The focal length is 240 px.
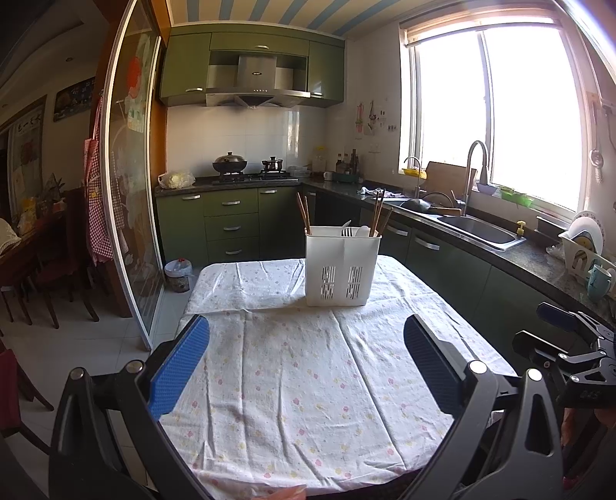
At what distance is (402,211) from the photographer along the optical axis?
3.395 ft

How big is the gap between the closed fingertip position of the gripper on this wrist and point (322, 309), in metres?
0.363

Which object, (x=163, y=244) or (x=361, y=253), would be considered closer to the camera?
(x=361, y=253)

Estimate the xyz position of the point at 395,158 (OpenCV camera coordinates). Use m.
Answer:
(0.716, -0.752, 1.699)

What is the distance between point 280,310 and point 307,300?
2.36 inches

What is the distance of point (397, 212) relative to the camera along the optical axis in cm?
103.7

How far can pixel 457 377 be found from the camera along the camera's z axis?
0.062 meters

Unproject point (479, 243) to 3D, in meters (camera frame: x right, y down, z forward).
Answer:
(0.608, -0.031, 0.672)

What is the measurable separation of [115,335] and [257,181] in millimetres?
1665

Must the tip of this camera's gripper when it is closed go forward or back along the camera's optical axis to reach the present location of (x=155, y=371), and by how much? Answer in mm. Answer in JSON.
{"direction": "back", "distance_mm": 64}

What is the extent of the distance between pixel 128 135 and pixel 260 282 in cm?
129.4

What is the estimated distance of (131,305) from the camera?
0.988m

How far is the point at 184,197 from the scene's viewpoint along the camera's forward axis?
1.710 metres

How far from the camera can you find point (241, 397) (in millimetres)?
277

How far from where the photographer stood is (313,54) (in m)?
1.732

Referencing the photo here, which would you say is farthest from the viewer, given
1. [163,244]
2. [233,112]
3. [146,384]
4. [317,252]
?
[233,112]

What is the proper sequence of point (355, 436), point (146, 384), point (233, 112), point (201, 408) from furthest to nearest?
point (233, 112) > point (201, 408) > point (355, 436) > point (146, 384)

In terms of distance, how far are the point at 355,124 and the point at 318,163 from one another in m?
0.637

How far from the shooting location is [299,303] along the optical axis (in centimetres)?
50.4

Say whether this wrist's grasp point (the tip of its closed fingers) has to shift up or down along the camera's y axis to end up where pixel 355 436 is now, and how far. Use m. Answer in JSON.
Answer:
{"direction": "down", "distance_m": 0.196}

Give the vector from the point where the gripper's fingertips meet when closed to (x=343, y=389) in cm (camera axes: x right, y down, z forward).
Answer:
(5.5, 16.4, 17.0)

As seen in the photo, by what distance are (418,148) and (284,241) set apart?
1449 millimetres

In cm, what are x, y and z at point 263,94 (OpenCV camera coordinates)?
(-37.6, -139.4, 174.2)

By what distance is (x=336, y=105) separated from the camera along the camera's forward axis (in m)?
2.201

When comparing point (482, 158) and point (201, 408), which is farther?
point (482, 158)

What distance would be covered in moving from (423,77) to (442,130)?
504 millimetres

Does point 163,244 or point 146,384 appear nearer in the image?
point 146,384
